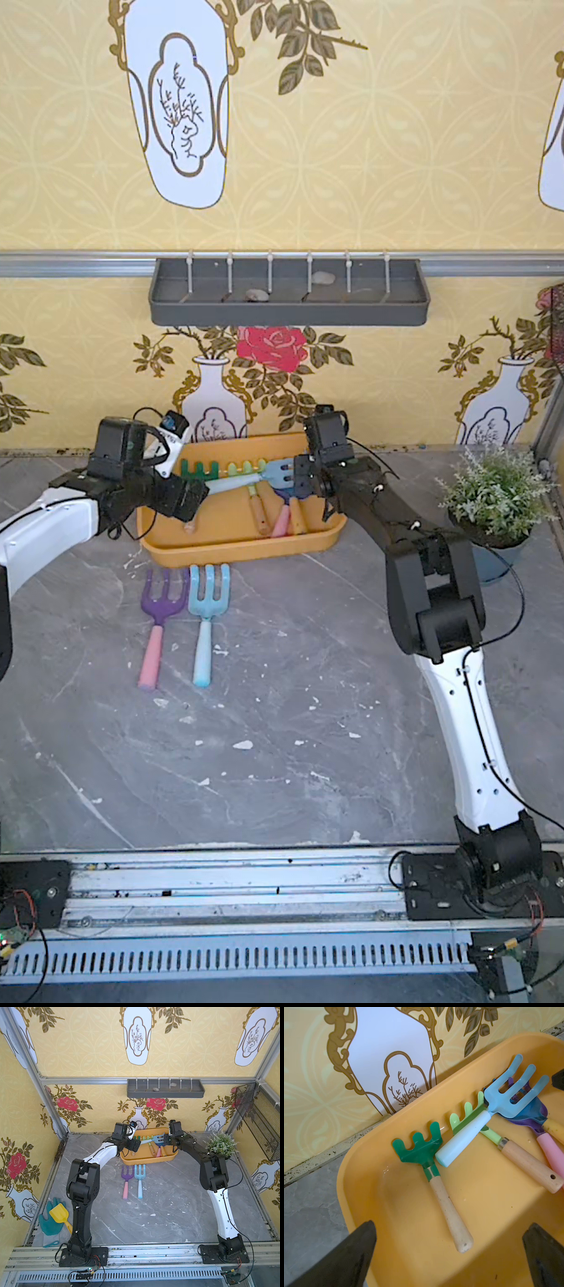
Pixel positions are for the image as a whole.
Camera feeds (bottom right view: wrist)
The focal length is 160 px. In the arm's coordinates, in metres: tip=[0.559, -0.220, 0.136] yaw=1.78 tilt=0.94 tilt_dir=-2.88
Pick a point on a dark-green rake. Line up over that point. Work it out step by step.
Dark-green rake: at (420, 1149)
Where the gripper would land: (453, 1229)
Offset right in the picture ~ -0.049 m
Offset up in the picture ~ 0.101 m
Picture right, in the arm's axes = (cos(yaw), sin(yaw)) = (cos(1.78), sin(1.78)) = (-0.208, 0.978)
Picture up, in the arm's axes = (-sin(yaw), cos(yaw)) = (-0.978, -0.208)
Move = offset right * picture right + offset up * picture up = -0.049 * (-0.208, 0.978) + 0.101 * (-0.978, -0.208) = (-0.089, -0.069) m
Target = tip + move = (0.559, -0.220) + (-0.089, -0.069) = (0.470, -0.289) m
Length of the move = sqrt((-0.089)**2 + (-0.069)**2) = 0.113 m
Already lined up (within 0.02 m)? 0.113 >= 0.02, so no
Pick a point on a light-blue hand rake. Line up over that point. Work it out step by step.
Light-blue hand rake: at (503, 1104)
Where the gripper would land: (453, 1229)
Offset right in the picture ~ 0.085 m
Offset up in the picture ~ 0.168 m
Picture right, in the arm's axes = (cos(yaw), sin(yaw)) = (cos(1.78), sin(1.78)) = (-0.208, 0.978)
Picture up, in the arm's axes = (-sin(yaw), cos(yaw)) = (-0.978, -0.208)
Move = offset right * picture right + offset up * picture up = 0.085 * (-0.208, 0.978) + 0.168 * (-0.978, -0.208) = (-0.182, 0.048) m
Target = tip + move = (0.559, -0.220) + (-0.182, 0.048) = (0.377, -0.172) m
Length of the move = sqrt((-0.182)**2 + 0.048**2) = 0.188 m
Already lined up (within 0.02 m)? 0.188 >= 0.02, so no
